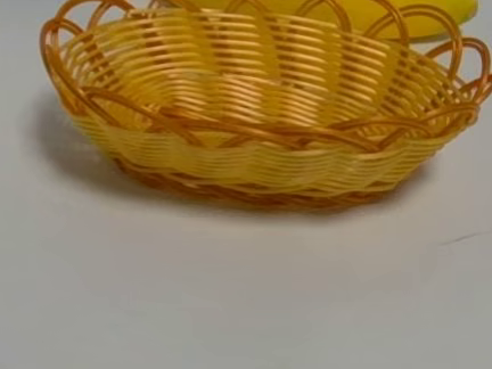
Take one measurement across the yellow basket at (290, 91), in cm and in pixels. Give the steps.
Physical span ≈ 16.6 cm
Opposite edges: (56, 89), (484, 100)
Span in pixels = √((484 - 56)² + (100 - 89)²) = 428 px
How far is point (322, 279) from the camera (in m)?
0.273
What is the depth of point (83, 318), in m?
0.257
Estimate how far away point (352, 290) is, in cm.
26.9
